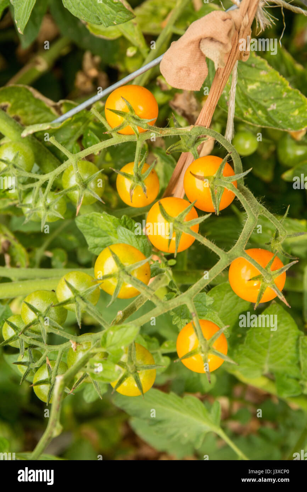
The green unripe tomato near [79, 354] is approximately 2.2 cm in width.
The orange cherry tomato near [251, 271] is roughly 2.5 cm across.
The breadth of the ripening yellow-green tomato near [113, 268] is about 2.5 cm.
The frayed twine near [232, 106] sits 25.7 cm from the camera.
